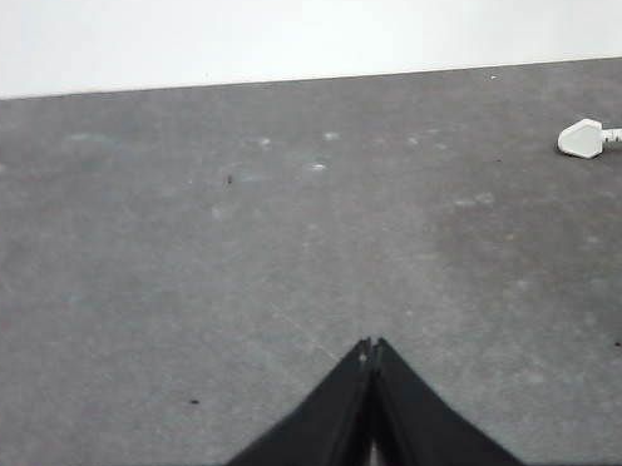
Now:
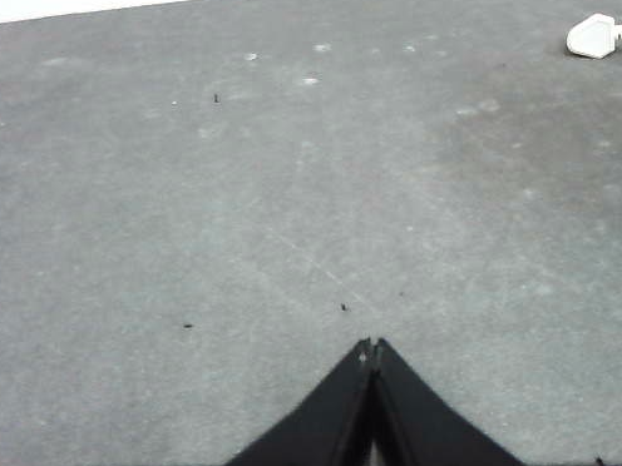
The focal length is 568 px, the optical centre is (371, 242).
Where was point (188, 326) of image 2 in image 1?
[195, 402]
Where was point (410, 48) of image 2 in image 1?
[413, 140]
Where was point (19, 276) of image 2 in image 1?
[34, 345]
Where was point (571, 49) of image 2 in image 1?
[561, 149]
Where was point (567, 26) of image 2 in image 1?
[558, 128]
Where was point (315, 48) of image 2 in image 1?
[324, 136]
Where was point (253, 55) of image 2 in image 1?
[267, 140]
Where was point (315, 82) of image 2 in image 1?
[323, 168]
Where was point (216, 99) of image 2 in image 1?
[229, 180]
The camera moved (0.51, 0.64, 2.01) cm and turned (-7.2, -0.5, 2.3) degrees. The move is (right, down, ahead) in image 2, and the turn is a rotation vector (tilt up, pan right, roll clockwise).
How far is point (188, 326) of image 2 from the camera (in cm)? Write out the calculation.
In image 1: (195, 402)
Lens distortion: small
Without the rotation = (195, 402) rotated by (7.2, 0.5, -2.3) degrees = (210, 333)
Parallax in x = 210 - 188 = 22 px
Pixels from centre = 210 - 371 = -161 px
Depth = (focal length * move right - pixels from centre * move ahead) / parallax = (568 * 0.51 - (-161) * 2.01) / 22 = (289.68 - (-323.61)) / 22 = 613.29 / 22 = 27.9 cm
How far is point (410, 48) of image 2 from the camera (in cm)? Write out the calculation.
In image 1: (413, 140)
Lens distortion: small
Without the rotation = (413, 140) rotated by (7.2, 0.5, -2.3) degrees = (414, 62)
Parallax in y = 62 - 48 = 14 px
Pixels from centre = 62 - 242 = -180 px
Depth = (focal length * move down - pixels from centre * move ahead) / parallax = (568 * 0.64 - (-180) * 2.01) / 14 = (363.52 - (-361.8)) / 14 = 725.32 / 14 = 51.8 cm
